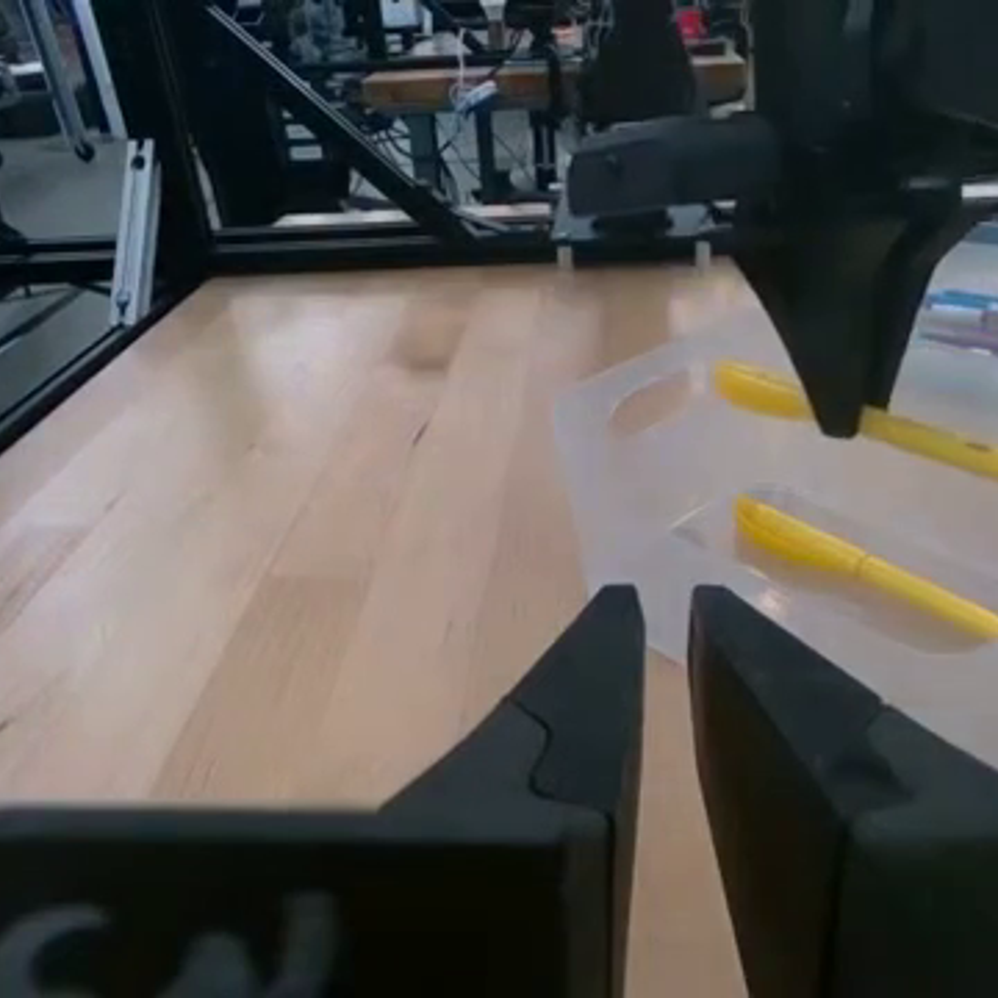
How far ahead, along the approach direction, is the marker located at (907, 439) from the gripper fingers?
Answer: 188mm
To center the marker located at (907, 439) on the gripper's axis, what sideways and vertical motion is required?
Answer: Right: 98mm, down: 30mm
